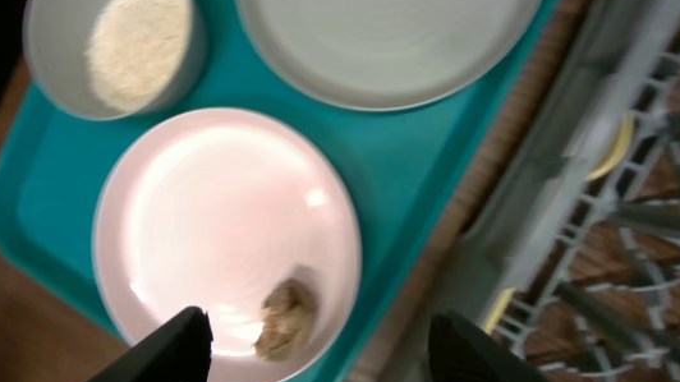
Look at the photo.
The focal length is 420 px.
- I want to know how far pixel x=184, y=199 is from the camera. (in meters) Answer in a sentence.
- The estimated depth of pixel x=184, y=199 from the camera is 0.289 meters.
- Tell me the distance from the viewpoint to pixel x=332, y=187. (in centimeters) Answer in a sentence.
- The camera is separated from pixel x=332, y=187 by 26.1 centimeters.
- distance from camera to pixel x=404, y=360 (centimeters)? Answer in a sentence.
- Measured from the camera, pixel x=404, y=360 is 24.2 centimeters away.
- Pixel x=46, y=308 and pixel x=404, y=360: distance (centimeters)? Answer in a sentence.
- The distance from pixel x=46, y=308 to pixel x=404, y=360 is 28.3 centimeters.
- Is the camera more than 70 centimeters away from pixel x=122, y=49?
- No
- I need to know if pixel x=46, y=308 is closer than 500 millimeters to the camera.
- Yes
